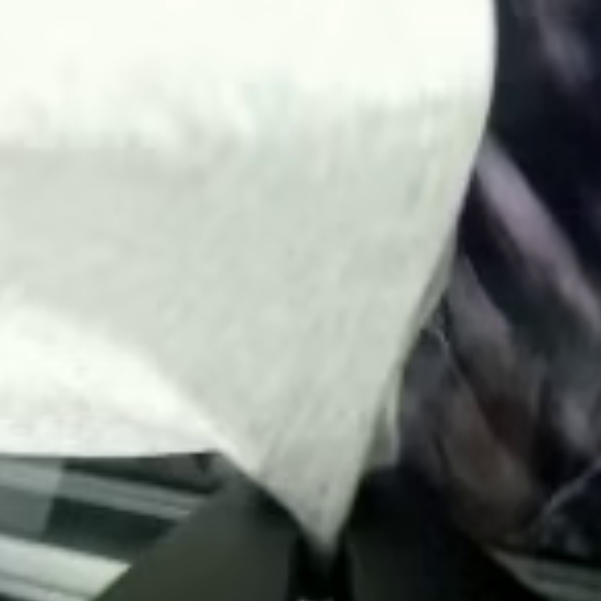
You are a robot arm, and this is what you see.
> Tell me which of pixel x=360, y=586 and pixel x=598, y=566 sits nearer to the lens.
pixel x=360, y=586
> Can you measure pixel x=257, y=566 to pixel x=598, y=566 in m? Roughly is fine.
0.21m
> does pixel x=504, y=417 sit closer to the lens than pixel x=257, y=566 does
no
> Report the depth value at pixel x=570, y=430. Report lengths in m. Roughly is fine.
0.26m
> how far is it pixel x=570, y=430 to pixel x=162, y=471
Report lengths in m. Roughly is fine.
0.15m
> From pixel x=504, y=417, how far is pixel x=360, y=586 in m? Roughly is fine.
0.15m
